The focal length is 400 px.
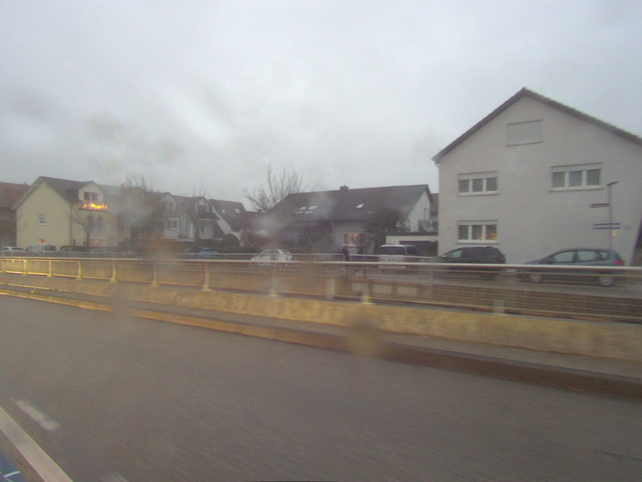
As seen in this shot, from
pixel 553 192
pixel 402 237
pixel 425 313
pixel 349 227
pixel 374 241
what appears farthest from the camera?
pixel 349 227

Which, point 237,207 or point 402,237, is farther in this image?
point 237,207

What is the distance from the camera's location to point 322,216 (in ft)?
136

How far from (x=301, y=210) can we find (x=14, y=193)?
180ft

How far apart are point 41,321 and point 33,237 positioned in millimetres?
47779

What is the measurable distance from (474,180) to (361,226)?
15.8 m

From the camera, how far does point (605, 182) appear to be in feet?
69.4

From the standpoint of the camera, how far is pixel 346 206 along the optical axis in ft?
138

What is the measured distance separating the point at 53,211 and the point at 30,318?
44.3m

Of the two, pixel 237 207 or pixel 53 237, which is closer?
pixel 53 237

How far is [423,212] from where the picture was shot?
41778 mm

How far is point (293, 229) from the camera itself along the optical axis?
149 ft

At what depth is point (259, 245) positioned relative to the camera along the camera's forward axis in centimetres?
3449

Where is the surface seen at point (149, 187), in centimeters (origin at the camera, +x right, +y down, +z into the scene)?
(-2060, -623, 4691)

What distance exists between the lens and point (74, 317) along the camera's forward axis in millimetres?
8273

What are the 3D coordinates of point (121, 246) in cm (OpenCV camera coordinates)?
(-2055, 53, 4010)

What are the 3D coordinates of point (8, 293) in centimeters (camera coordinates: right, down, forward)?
(-1029, 167, 1260)

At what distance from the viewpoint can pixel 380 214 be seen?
3449 cm

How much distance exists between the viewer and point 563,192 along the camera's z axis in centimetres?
2204

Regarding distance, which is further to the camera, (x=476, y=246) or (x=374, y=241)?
(x=374, y=241)

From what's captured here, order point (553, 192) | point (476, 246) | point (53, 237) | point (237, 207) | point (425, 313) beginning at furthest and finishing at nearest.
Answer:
point (237, 207) → point (53, 237) → point (553, 192) → point (476, 246) → point (425, 313)

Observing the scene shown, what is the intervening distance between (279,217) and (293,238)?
21071mm

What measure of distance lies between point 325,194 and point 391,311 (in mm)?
33015
